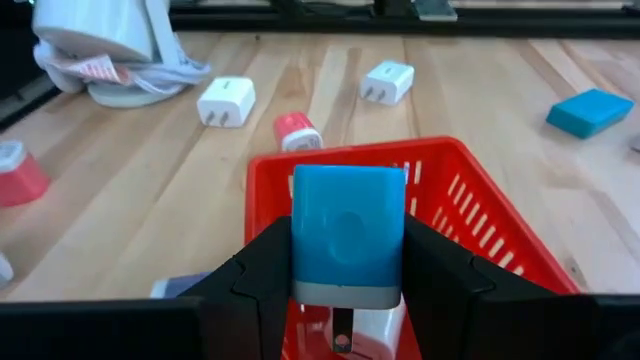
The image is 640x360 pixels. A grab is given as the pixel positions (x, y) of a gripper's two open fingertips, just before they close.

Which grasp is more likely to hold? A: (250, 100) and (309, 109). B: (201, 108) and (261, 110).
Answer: B

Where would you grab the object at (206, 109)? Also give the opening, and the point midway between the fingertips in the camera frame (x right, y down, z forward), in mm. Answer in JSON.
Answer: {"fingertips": [[187, 108], [274, 110]], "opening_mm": 84, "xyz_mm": [-82, -63, 303]}

